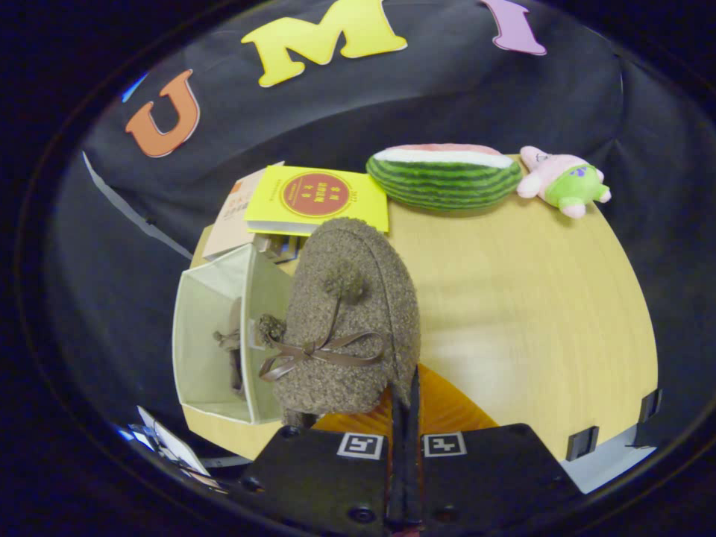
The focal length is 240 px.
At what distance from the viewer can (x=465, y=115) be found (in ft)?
1.512

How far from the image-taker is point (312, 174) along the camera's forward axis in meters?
0.475

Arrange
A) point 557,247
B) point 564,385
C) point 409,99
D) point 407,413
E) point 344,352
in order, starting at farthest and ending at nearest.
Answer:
point 409,99
point 557,247
point 564,385
point 344,352
point 407,413

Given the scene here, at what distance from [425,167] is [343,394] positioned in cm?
37.8

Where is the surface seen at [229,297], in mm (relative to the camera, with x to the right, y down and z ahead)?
(-286, 71, 468)

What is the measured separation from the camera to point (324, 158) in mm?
613

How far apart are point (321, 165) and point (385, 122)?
231mm

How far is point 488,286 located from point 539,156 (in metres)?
0.373

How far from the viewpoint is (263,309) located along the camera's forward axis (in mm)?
318

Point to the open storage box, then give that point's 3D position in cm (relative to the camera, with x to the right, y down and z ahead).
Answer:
(206, 298), at (-30.8, 6.6, 40.7)

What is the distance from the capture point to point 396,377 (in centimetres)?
10.9

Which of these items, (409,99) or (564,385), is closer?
(564,385)

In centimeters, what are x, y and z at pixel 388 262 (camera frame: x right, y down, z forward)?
(1.7, -0.4, 13.9)

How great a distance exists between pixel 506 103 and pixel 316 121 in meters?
0.510

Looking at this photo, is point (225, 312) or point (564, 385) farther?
point (225, 312)

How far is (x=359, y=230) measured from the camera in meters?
0.156

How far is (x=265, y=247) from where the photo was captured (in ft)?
1.447

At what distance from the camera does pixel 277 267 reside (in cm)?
38.5
